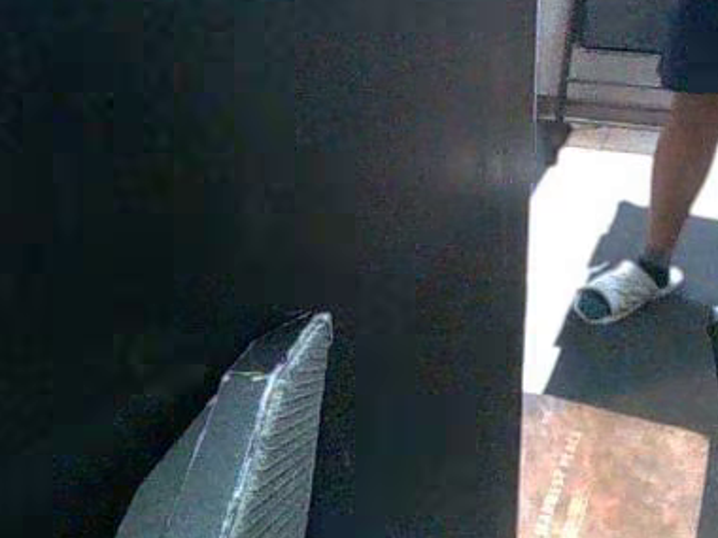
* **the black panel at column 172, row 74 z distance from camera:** 9.4 cm
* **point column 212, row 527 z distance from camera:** 7.1 cm
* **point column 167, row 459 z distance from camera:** 8.1 cm
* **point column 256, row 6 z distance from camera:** 10.4 cm
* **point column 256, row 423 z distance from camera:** 8.2 cm
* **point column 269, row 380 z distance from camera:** 8.8 cm
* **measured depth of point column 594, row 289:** 135.8 cm
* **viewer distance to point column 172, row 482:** 7.8 cm
